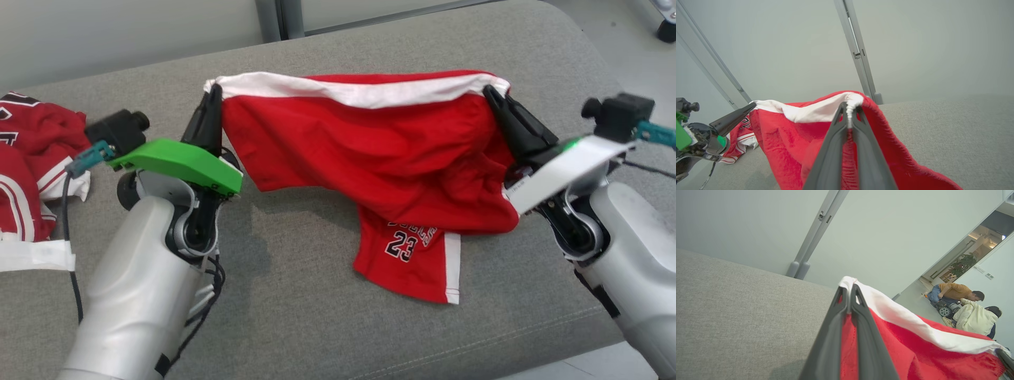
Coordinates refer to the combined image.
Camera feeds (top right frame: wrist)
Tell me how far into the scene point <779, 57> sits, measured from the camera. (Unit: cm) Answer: Point <779, 57> sits about 76.3 centimetres away.
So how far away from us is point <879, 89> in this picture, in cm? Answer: About 72.2 centimetres.
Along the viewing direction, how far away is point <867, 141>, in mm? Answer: That's 67 millimetres.
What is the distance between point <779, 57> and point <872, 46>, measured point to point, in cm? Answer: Best guess: 54.0 centimetres.
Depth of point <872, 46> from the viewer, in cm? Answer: That's 61.7 centimetres.
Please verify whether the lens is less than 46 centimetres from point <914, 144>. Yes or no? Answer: yes
